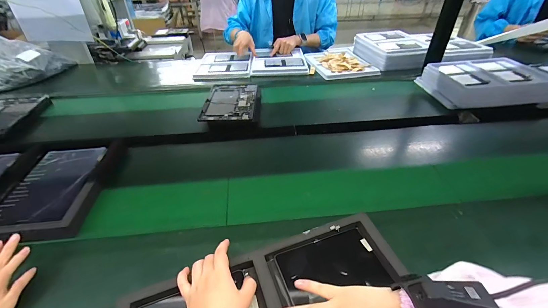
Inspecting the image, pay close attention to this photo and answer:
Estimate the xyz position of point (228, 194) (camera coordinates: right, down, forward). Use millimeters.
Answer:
(-101, 91, 589)

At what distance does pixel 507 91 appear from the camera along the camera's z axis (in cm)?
84.0

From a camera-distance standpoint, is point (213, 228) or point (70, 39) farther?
point (70, 39)

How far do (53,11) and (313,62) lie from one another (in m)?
1.094

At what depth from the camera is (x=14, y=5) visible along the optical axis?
1.049 metres

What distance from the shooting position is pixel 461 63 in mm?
1019

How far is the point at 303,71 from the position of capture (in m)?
1.123

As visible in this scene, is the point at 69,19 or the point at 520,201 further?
the point at 69,19

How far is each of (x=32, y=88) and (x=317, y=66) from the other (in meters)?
1.187

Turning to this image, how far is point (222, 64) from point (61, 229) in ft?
3.073

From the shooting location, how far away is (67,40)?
3.839 feet

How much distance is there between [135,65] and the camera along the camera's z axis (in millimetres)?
1358

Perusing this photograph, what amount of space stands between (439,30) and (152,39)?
1497 millimetres

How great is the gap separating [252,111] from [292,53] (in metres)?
0.600

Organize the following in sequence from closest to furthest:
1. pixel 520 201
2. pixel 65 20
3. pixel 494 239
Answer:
pixel 494 239 < pixel 520 201 < pixel 65 20

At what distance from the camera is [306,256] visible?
1.467 feet

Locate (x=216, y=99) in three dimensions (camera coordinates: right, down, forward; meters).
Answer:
(-0.195, -0.187, 0.902)

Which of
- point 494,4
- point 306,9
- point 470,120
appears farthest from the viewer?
point 494,4

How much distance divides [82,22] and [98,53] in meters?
0.160

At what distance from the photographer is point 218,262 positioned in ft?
1.300

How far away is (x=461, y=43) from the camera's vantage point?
1274 millimetres

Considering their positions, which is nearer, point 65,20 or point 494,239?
point 494,239

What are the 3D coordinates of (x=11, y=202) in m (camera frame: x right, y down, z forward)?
(-0.548, 0.100, 0.551)
